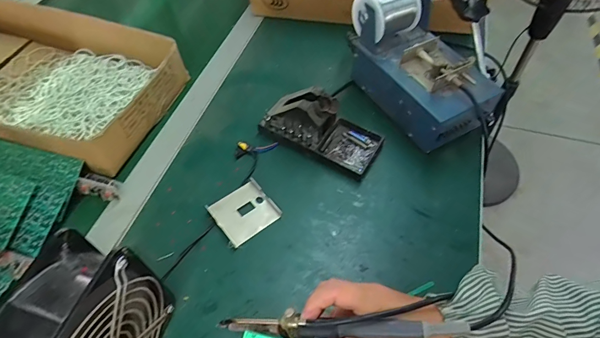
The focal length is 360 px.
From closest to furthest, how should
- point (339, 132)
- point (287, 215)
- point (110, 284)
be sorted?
point (110, 284), point (287, 215), point (339, 132)

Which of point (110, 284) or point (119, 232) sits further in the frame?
point (119, 232)

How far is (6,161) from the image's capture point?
1.555 ft

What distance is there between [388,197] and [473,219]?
0.367 ft

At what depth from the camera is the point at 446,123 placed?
1.528 feet

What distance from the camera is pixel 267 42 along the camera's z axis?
2.197 ft

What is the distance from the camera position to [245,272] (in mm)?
407

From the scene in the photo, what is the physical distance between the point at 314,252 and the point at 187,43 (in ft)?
4.10

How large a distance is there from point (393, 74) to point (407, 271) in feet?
0.87

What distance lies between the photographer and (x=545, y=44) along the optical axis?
3.873 ft

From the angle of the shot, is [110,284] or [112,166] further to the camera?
[112,166]

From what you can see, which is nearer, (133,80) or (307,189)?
(307,189)

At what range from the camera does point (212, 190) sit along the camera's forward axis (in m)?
0.47

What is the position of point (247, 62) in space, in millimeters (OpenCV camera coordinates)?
(-91, -187, 638)

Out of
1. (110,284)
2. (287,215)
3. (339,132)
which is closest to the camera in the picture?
(110,284)

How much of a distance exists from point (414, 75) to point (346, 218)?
223 millimetres

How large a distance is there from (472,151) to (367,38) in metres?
0.22

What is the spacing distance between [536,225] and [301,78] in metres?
1.31

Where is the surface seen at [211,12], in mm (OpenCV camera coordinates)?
(-323, -566, 1322)

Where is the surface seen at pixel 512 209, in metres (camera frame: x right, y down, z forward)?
(0.856, 0.163, 1.466)

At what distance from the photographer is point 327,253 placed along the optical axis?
42.1 cm

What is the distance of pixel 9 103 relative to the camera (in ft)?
1.84

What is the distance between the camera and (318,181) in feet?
1.58
